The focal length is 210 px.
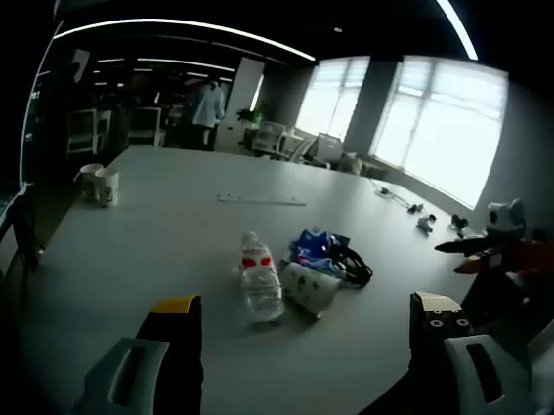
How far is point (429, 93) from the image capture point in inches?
72.86

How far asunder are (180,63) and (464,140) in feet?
20.22

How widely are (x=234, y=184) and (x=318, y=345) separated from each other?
1.945 feet

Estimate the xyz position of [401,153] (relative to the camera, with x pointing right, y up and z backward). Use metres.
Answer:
(1.616, 0.724, -2.316)

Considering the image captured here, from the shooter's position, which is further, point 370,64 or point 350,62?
point 350,62

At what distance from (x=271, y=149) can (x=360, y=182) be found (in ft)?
7.63

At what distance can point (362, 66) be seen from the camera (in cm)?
281.9

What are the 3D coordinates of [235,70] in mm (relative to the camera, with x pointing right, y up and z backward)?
(-1228, 3710, -4705)

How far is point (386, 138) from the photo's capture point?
8.202ft

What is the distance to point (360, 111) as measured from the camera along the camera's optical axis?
284.4 centimetres

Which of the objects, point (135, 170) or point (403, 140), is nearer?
point (135, 170)

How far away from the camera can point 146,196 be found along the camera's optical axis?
1.596ft

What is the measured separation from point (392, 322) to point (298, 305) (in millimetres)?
182

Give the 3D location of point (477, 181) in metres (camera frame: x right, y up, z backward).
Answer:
(2.128, 0.302, -1.430)

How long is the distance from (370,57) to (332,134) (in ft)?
5.33

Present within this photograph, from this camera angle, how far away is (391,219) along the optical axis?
2.690ft

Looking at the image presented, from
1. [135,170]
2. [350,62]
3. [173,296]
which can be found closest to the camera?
[173,296]

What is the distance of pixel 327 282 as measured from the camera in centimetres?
28.2

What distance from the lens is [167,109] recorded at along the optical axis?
265.1 centimetres

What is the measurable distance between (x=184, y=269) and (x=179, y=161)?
2.066ft

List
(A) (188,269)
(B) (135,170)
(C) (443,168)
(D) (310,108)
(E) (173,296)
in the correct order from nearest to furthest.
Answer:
1. (E) (173,296)
2. (A) (188,269)
3. (B) (135,170)
4. (C) (443,168)
5. (D) (310,108)

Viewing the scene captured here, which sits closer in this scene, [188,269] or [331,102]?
[188,269]

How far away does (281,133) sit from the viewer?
3.39m
